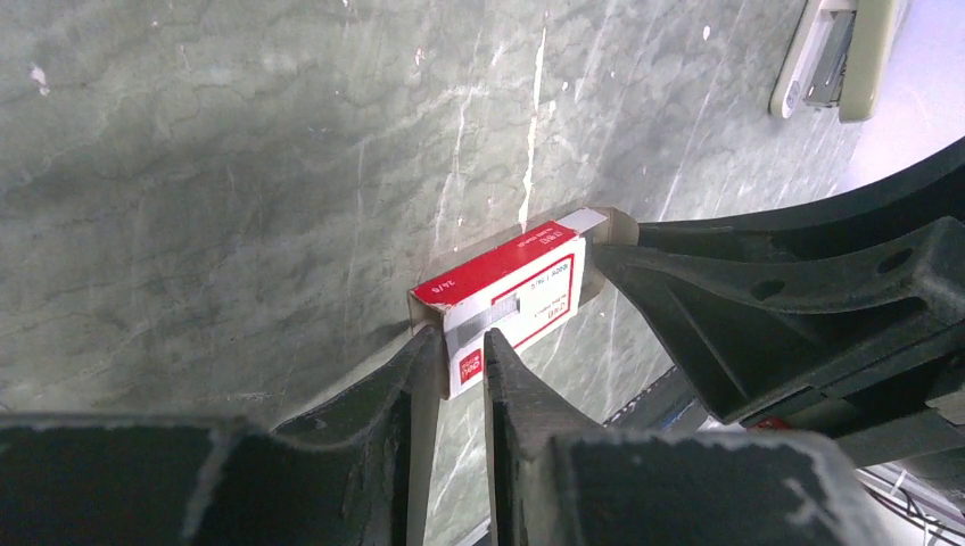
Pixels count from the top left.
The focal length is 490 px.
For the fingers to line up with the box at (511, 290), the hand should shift 16 millimetres right.
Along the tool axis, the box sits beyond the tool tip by 19 millimetres.
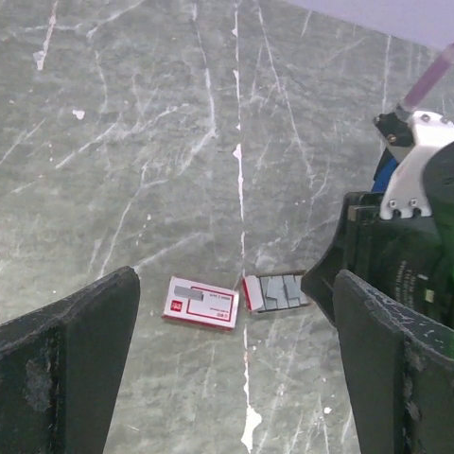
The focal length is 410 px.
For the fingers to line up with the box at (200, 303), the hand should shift 43 millimetres left.
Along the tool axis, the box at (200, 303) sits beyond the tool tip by 109 millimetres.
